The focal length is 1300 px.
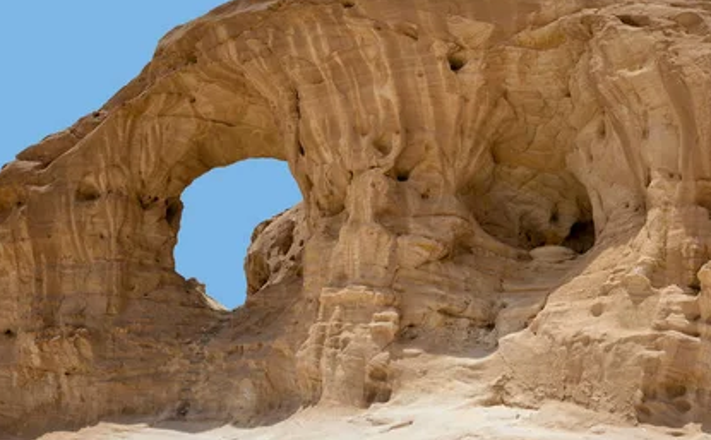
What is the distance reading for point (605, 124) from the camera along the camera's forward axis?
43.9ft

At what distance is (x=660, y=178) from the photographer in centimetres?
1220

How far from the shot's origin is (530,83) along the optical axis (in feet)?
45.9

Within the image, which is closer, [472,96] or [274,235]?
[472,96]

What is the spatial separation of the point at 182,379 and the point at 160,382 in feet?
1.02

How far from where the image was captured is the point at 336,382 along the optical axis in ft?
44.1

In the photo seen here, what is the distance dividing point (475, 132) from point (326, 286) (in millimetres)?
2328

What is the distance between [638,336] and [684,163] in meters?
1.75

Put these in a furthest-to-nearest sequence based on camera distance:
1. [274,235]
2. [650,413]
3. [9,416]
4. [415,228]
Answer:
[274,235] > [9,416] > [415,228] > [650,413]

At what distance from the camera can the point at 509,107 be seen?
14186mm

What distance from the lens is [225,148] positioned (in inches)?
677

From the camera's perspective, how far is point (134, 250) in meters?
16.6

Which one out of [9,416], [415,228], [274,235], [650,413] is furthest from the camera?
[274,235]

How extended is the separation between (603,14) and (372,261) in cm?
345

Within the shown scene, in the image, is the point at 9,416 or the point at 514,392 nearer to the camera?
the point at 514,392

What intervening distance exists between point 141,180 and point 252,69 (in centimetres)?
241

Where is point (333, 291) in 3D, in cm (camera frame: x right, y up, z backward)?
(-24, -76, -1382)

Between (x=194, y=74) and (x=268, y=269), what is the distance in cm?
404

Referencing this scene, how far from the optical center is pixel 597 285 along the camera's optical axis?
12.4 meters

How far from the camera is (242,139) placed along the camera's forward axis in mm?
17107

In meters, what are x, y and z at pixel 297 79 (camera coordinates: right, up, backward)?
(-0.67, 1.62, -14.94)

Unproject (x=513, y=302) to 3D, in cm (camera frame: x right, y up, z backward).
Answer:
(161, -84, -1341)

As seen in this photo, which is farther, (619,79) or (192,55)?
(192,55)
